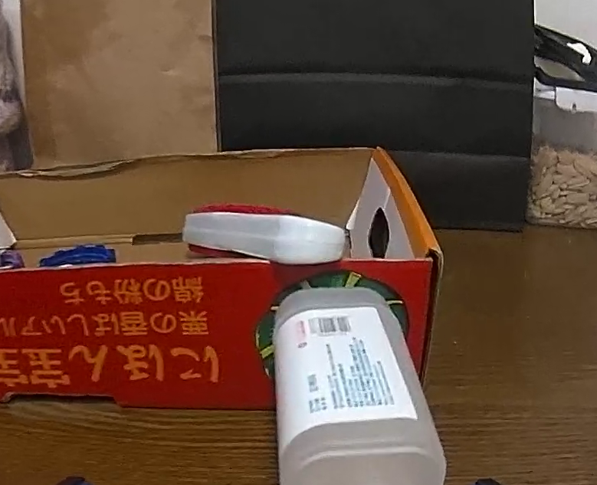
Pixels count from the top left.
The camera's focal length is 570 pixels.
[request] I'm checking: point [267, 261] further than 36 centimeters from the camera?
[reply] no
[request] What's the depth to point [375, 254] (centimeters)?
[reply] ~33 centimeters
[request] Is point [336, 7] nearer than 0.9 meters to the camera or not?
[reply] yes
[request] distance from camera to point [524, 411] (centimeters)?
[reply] ~23 centimeters
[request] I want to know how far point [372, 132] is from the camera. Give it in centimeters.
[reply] ~45 centimeters
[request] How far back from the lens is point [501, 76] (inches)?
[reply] ~17 inches
